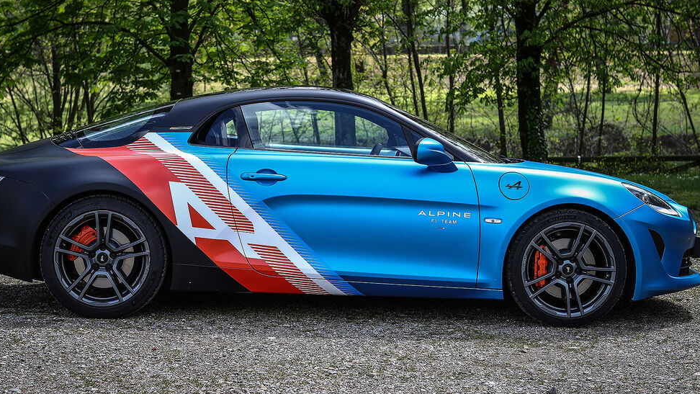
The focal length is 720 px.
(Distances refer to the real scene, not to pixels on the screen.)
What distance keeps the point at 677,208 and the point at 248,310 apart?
115 inches

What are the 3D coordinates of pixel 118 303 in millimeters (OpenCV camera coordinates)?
(-1488, 685, 4630)

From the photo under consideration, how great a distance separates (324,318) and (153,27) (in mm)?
9587

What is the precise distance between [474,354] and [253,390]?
4.22ft

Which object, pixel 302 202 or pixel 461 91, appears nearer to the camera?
pixel 302 202

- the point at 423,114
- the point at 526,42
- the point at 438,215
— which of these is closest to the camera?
the point at 438,215

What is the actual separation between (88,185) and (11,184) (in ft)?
1.75

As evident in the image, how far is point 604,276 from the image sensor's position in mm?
4544

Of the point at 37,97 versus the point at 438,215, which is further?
the point at 37,97

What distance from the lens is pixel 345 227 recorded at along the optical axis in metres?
4.51

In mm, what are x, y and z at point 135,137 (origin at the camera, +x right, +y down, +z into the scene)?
(-1406, -387, 4743)

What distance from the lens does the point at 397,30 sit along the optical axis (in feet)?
62.4

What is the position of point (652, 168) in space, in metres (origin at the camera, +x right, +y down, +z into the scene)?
(7.32, -0.68, 17.66)

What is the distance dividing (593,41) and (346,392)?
12336 millimetres

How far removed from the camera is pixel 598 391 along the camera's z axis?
3490mm

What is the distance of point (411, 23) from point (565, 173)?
13.1 metres

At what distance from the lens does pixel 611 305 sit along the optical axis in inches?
179

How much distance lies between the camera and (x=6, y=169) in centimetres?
469

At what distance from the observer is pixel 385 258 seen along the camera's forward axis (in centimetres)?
451

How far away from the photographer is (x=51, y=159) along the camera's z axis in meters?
4.70

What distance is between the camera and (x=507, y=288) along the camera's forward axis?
15.3ft

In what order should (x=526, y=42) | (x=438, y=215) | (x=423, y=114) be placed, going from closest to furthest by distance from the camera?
(x=438, y=215)
(x=526, y=42)
(x=423, y=114)

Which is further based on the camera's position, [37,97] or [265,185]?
[37,97]
